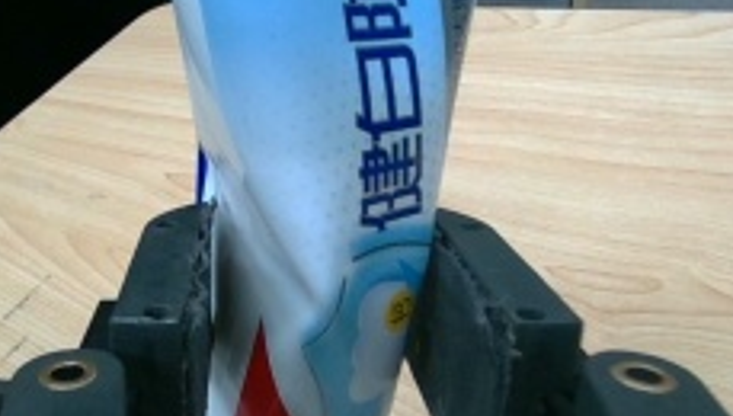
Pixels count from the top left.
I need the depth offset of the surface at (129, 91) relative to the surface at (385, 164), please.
34.7cm.

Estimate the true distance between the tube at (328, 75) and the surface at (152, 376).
3.7cm.

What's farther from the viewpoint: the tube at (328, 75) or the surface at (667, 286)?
The surface at (667, 286).

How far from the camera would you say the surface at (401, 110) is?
8.2cm.

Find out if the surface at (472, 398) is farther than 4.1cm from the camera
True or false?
True.

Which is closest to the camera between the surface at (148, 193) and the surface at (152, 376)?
The surface at (152, 376).

